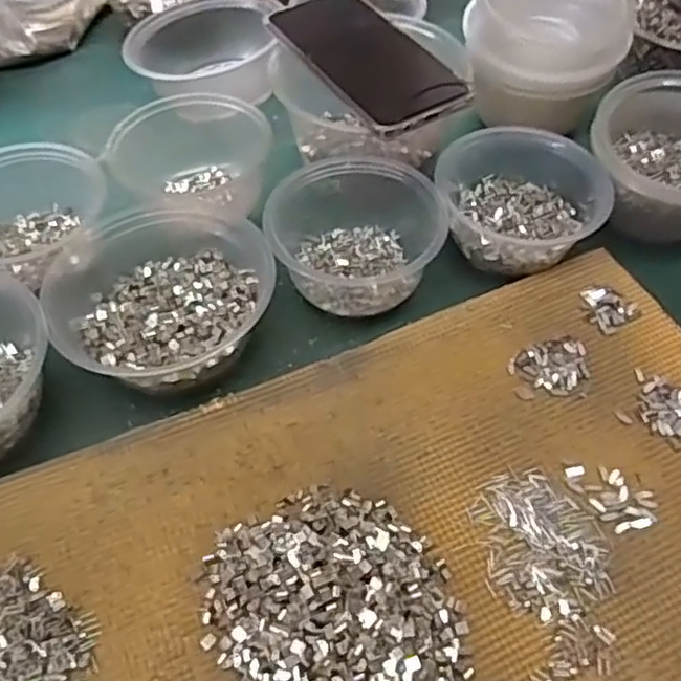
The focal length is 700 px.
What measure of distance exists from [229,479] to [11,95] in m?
0.445

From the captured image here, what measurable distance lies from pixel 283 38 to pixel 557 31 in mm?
224

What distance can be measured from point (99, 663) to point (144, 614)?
2.9cm

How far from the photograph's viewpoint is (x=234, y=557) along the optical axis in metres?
0.355

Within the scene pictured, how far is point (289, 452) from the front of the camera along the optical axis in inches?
15.91

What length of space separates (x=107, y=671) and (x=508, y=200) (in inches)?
15.42

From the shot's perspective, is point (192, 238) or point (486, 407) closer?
point (486, 407)

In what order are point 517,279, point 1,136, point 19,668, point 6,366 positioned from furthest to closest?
point 1,136
point 517,279
point 6,366
point 19,668

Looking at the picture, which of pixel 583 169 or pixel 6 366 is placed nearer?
pixel 6 366

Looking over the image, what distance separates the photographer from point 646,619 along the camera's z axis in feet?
1.113

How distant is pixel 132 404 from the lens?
1.415 ft

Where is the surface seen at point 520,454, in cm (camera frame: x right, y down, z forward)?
(10.2, 6.5, 39.6)

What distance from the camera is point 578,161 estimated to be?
47.8 centimetres

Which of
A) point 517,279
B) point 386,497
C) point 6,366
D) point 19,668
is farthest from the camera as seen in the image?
point 517,279

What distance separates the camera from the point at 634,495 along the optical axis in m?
0.377

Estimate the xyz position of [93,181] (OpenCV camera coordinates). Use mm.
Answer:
(-170, -109, 479)

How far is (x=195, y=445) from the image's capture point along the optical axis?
0.404m

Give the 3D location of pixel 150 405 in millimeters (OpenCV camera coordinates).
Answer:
(-117, 40, 429)

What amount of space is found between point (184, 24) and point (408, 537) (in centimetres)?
54.1

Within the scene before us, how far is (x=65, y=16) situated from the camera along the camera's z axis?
0.658 metres

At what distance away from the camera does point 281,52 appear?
0.500 meters

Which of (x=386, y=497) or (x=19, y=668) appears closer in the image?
(x=19, y=668)

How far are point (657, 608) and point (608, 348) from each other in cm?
15.8
